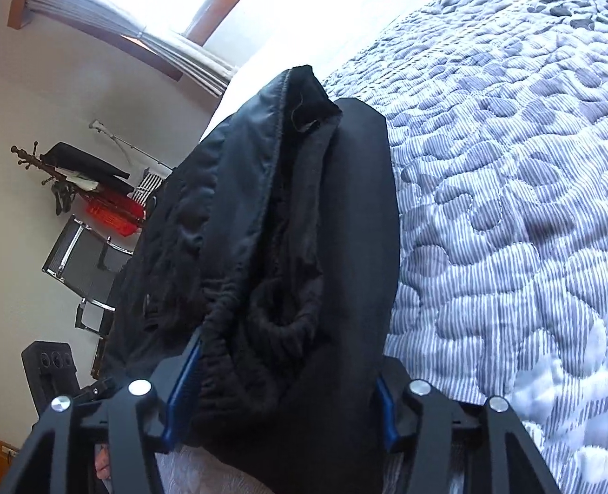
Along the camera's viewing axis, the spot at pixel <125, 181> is 6 ft out.
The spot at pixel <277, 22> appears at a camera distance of 5 ft.
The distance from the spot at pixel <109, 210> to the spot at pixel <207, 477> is 7 ft.
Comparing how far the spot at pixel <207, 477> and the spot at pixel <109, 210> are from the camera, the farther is the spot at pixel <109, 210>.
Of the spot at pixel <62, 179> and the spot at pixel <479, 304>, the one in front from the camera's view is the spot at pixel <479, 304>.
